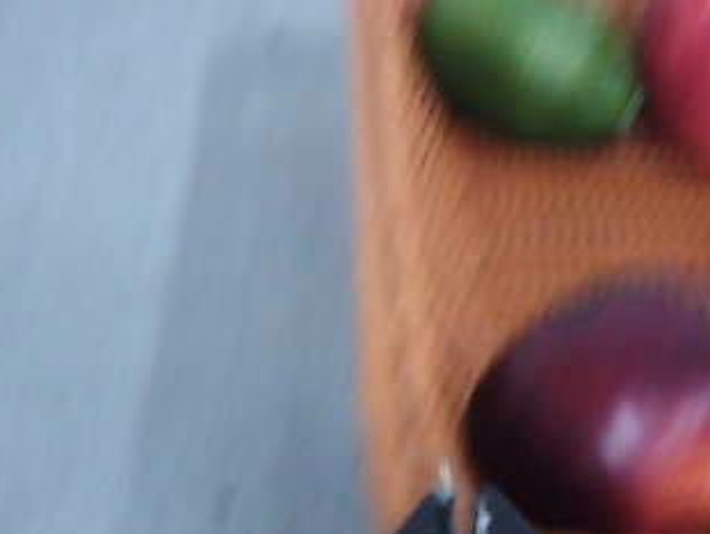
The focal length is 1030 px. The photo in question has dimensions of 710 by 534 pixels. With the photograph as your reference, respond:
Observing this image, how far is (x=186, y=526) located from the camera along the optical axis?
259 mm

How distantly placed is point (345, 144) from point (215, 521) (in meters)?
0.171

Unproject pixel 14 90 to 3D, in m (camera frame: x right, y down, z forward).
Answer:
(-0.131, -0.069, 0.424)

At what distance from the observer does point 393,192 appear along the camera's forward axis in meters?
0.252

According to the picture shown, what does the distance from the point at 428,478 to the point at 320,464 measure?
0.092 m

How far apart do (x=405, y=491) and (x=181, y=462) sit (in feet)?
0.353

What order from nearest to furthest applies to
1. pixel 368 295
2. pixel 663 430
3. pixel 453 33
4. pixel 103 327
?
pixel 663 430 < pixel 368 295 < pixel 103 327 < pixel 453 33

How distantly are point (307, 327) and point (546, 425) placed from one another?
4.93 inches

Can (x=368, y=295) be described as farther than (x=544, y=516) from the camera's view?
Yes

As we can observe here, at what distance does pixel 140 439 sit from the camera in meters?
0.281

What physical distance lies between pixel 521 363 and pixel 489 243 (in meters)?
0.116

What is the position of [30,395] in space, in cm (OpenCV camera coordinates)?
(-8.7, 3.5, 29.5)

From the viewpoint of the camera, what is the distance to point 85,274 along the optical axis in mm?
335

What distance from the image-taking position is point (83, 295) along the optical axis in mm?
327

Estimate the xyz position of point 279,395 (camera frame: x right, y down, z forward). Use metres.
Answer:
(-0.021, 0.036, 0.291)

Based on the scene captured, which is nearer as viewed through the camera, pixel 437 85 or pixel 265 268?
pixel 265 268

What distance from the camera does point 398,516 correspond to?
7.00 inches

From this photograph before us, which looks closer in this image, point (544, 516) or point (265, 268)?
point (544, 516)

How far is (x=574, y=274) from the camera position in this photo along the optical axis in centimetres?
30.9

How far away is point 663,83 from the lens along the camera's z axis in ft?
1.101

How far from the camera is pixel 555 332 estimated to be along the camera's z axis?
20.8 cm

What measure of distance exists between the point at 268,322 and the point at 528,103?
0.368 ft

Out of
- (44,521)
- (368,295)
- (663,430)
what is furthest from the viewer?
(44,521)
